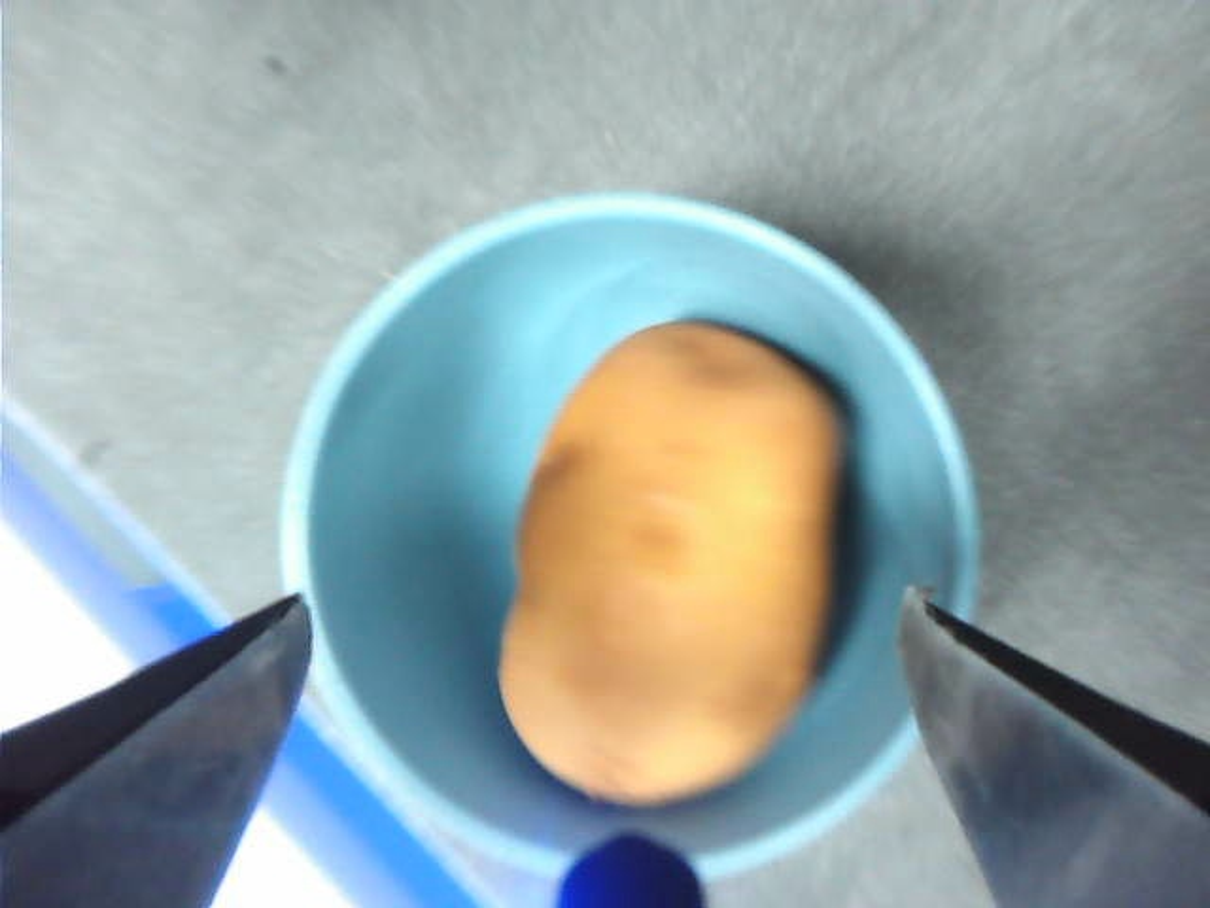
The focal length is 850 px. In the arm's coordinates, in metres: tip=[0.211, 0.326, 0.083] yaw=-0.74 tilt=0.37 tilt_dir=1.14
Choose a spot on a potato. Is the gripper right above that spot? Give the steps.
Potato: at (672, 557)
Where the gripper would land: (652, 553)
Offset right in the picture ≈ 0.008 m
Offset up in the picture ≈ 0.007 m
Picture right, in the arm's axes = (cos(yaw), sin(yaw)) = (cos(-0.74), sin(-0.74)) = (0.738, -0.674)
Picture up, in the arm's axes = (-sin(yaw), cos(yaw)) = (0.674, 0.738)
Move = offset right * picture right + offset up * picture up = 0.008 * (0.738, -0.674) + 0.007 * (0.674, 0.738) = (0.011, 0.000) m
Goal = tip + move = (0.211, 0.326) + (0.011, 0.000) = (0.222, 0.326) m
Length of the move = sqrt(0.011^2 + 0.000^2) = 0.011 m
Lined up (within 0.02 m)? 0.011 < 0.02, so yes
